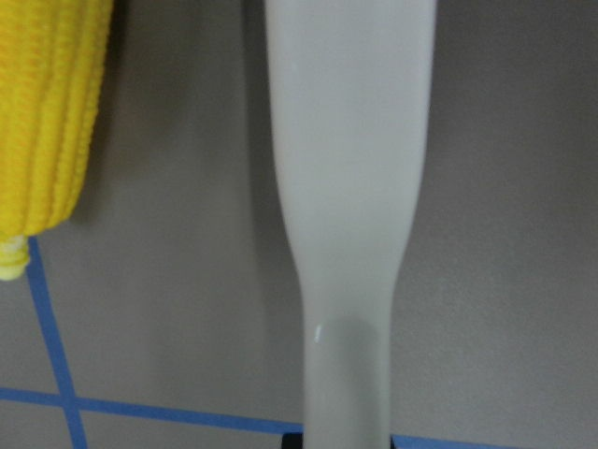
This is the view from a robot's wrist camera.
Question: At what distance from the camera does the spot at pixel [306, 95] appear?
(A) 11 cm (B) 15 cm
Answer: A

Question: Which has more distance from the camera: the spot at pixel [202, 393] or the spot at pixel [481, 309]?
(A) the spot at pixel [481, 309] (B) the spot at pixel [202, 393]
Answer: B

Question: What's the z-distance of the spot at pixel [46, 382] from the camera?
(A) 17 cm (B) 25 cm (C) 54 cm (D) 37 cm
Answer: B

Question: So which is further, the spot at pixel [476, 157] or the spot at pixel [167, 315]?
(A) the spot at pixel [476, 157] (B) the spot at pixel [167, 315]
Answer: B

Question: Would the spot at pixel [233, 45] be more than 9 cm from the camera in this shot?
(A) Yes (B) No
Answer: A

